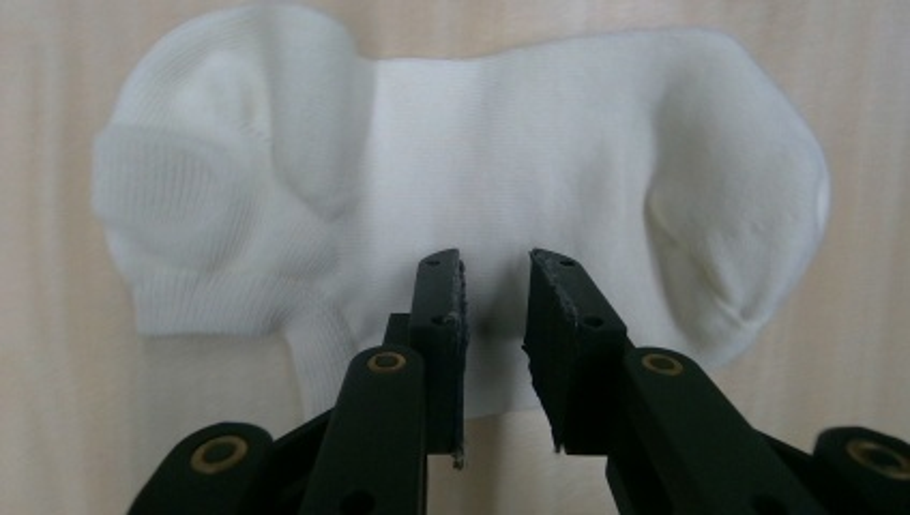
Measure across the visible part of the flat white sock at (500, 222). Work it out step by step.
True size ≈ 17.5 cm
Opposite edges: (92, 196), (816, 243)
Size in pixels = √((816 − 92)² + (243 − 196)²) = 726 px
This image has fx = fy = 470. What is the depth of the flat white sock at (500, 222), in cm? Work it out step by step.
Distance from the camera = focal length × true size ÷ size in pixels = 470 × 17.5 ÷ 726 = 11.3 cm
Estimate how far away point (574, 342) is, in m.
0.073
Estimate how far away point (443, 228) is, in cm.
11.0
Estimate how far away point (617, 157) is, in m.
0.113
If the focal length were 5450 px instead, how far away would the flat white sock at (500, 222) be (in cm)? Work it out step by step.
Distance from the camera = focal length × true size ÷ size in pixels = 5450 × 17.5 ÷ 726 = 131.4 cm
